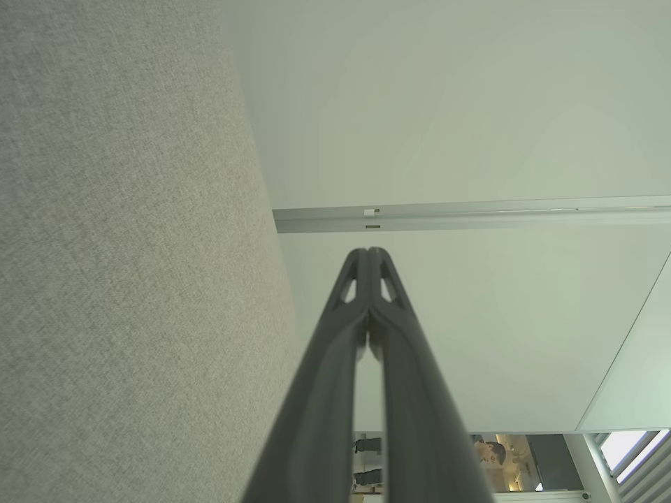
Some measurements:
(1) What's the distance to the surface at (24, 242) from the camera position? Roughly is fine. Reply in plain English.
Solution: Looking through the camera, the surface at (24, 242) is about 15 cm away.
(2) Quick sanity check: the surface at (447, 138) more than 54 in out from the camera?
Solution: No
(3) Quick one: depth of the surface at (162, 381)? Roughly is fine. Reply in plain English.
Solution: Measured from the camera, the surface at (162, 381) is 23 cm away.
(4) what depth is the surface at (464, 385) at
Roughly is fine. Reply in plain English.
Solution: Measured from the camera, the surface at (464, 385) is 107 cm away.
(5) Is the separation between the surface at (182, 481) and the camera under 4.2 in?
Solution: No
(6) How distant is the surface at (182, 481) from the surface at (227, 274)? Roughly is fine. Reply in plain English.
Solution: The surface at (227, 274) and the surface at (182, 481) are 16 cm apart.
